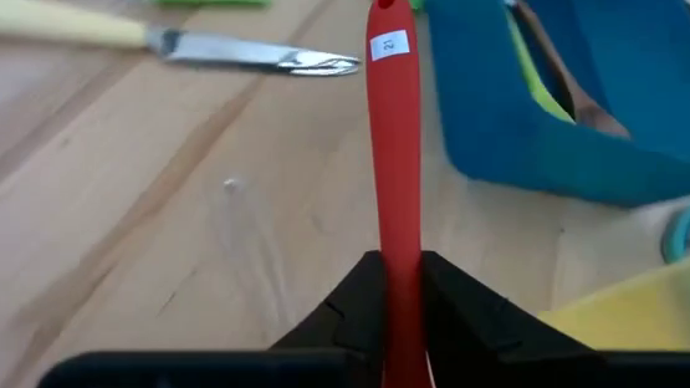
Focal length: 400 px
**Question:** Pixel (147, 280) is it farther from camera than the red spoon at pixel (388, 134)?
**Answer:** Yep.

